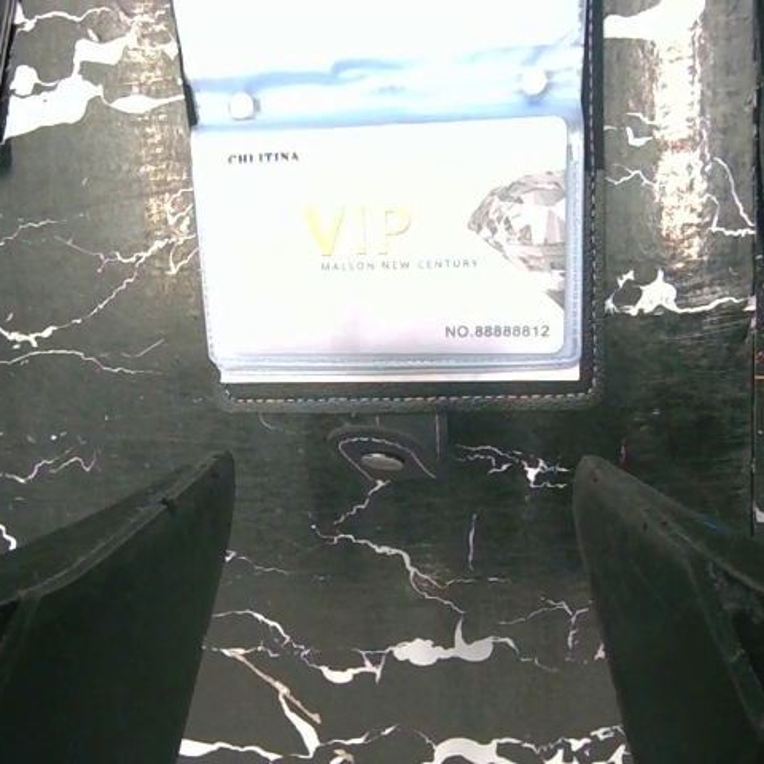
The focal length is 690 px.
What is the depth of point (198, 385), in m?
0.19
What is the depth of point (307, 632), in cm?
20.3
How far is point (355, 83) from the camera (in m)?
0.16
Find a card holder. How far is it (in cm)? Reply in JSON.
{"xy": [397, 136], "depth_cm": 16.1}
